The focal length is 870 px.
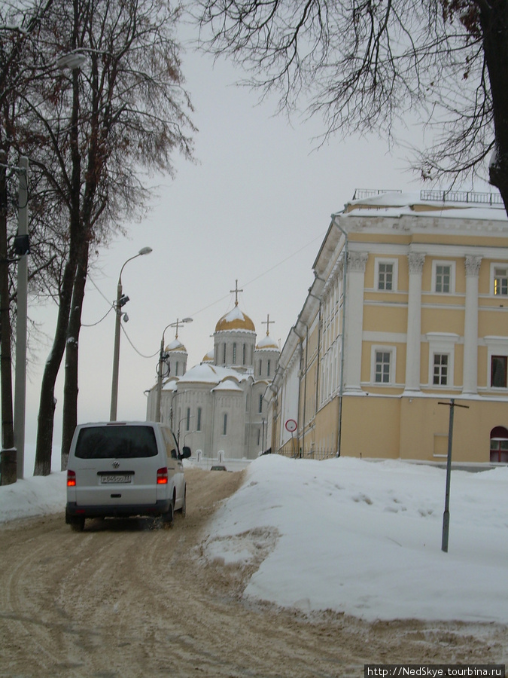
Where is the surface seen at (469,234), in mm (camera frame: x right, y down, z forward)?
(9605, -4652, 38750)

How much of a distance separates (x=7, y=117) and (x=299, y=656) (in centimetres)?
1516

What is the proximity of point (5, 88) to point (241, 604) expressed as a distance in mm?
13030

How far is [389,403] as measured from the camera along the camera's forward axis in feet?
125

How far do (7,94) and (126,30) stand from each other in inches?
217

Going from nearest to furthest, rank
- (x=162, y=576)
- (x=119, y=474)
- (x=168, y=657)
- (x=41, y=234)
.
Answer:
(x=168, y=657) < (x=162, y=576) < (x=119, y=474) < (x=41, y=234)

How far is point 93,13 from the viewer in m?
21.9

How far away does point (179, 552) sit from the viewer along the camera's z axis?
1095 cm

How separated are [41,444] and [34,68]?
9.32 meters

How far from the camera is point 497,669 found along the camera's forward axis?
548 centimetres

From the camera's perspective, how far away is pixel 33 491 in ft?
58.3

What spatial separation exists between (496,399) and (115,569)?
1225 inches

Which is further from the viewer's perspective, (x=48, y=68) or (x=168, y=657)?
(x=48, y=68)

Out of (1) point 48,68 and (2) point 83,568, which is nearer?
(2) point 83,568

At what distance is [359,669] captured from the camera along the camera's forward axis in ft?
18.3

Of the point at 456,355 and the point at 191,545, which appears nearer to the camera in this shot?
the point at 191,545

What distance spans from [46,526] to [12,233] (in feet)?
37.9

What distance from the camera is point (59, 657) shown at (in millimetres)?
5645

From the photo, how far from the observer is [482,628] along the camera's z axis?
6375 millimetres

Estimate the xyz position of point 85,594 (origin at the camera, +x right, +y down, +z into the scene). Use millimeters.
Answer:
(-1548, 2346, 7973)

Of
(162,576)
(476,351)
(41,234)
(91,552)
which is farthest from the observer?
(476,351)

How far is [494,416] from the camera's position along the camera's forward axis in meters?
38.1

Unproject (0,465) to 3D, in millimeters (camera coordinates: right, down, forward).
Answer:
(-5111, 2541, 17500)
